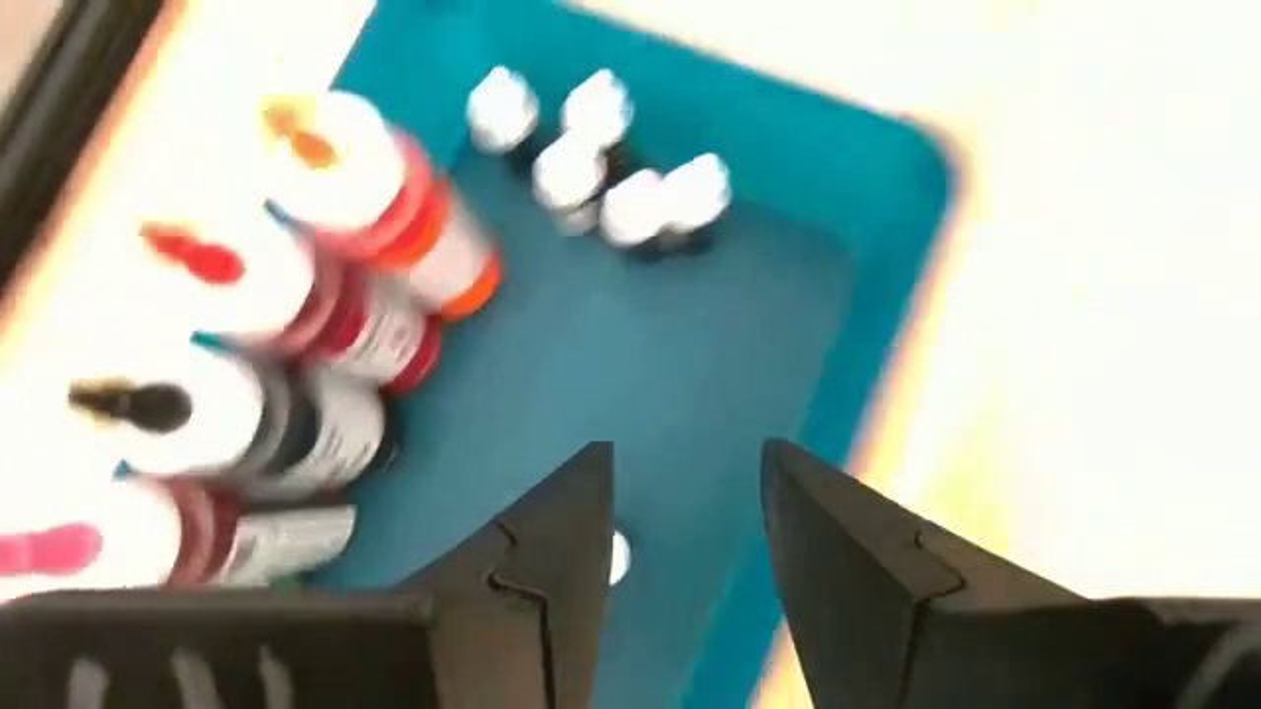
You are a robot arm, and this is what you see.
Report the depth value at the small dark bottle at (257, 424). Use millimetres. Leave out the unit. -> 157
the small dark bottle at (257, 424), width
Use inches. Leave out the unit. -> 1.2
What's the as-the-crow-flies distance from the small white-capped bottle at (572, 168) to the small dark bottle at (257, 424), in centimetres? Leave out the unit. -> 12.2
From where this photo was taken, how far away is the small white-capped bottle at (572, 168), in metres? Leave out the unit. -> 0.213
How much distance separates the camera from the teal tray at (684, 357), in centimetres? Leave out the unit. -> 23.8
